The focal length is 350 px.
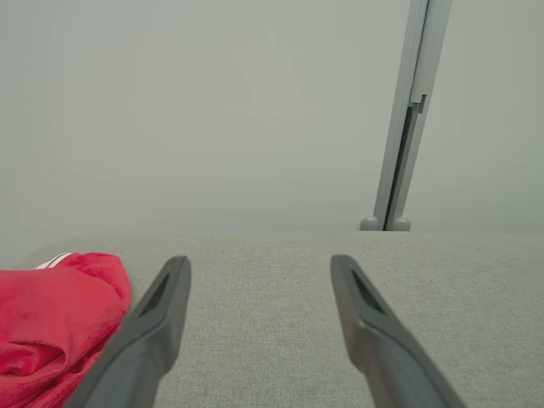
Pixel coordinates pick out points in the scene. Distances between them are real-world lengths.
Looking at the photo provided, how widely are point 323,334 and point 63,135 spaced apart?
2.318 ft

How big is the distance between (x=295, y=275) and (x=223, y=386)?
15.3cm

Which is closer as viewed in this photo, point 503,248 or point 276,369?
point 276,369

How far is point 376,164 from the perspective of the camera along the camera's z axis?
0.772m

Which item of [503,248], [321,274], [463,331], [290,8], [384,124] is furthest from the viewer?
[384,124]

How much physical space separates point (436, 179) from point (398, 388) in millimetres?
799

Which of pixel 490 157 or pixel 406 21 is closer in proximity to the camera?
pixel 406 21

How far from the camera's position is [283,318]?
303mm

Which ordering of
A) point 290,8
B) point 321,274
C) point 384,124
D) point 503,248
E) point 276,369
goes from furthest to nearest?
point 384,124, point 290,8, point 503,248, point 321,274, point 276,369

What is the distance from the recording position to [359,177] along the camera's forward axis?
0.784 metres

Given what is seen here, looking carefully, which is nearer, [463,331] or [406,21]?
[463,331]

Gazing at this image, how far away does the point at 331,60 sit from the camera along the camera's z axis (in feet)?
2.264

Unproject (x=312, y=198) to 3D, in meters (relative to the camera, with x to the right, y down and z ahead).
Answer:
(0.090, -0.011, 0.803)

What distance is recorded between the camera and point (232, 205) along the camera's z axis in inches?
31.86

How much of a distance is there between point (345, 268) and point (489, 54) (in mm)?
758

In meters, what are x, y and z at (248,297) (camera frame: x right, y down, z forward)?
(-0.023, 0.090, 0.333)

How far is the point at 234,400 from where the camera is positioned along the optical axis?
0.230 metres

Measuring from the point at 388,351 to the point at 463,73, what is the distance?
2.505 ft

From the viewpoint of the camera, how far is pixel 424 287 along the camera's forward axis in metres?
0.349

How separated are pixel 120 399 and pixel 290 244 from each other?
1.278 feet

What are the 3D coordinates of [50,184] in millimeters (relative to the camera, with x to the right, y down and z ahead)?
(-494, -43, 786)

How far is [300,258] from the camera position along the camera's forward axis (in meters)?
0.406

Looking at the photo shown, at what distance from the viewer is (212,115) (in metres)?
0.730
